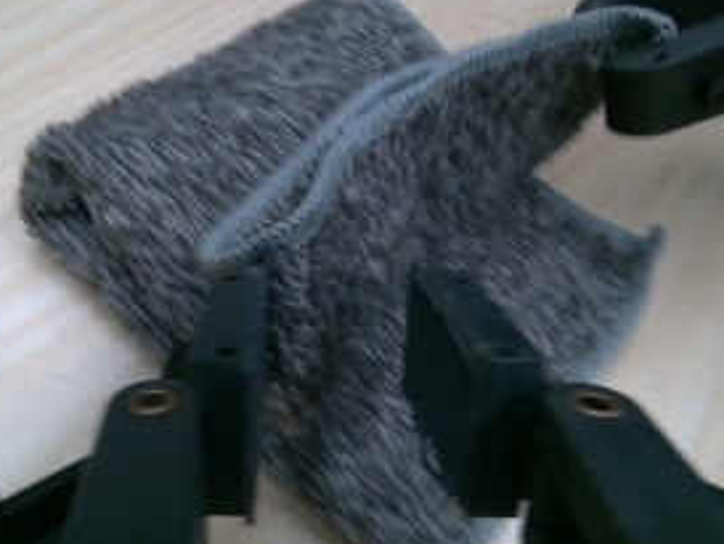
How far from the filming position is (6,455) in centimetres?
12.1

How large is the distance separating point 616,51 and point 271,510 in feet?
0.463

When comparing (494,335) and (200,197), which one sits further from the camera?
(200,197)

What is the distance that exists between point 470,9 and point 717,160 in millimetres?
122

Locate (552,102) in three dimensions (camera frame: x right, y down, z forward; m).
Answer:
(0.050, -0.046, 0.163)

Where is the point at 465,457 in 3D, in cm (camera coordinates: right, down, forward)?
(1.3, 2.4, 7.7)

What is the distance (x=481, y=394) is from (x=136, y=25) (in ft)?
0.641

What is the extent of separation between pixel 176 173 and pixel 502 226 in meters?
0.103

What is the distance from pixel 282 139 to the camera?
0.533ft

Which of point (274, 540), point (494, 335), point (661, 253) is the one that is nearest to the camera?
point (494, 335)

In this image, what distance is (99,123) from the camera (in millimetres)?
151

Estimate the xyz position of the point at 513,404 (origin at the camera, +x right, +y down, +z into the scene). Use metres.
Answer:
(0.019, 0.017, 0.076)

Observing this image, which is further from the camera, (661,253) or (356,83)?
(661,253)

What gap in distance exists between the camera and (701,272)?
8.62 inches

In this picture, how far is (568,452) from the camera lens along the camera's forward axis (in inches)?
2.54

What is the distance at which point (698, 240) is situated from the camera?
0.228 m

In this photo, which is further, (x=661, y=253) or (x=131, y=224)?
(x=661, y=253)

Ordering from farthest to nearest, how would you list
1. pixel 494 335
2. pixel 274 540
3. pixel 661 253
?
pixel 661 253 > pixel 274 540 > pixel 494 335

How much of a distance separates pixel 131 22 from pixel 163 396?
0.186 meters

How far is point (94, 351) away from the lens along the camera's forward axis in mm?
139

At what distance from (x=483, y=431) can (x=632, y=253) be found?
0.155 m

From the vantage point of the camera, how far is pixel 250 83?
0.172 m

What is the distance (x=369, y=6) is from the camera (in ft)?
0.640
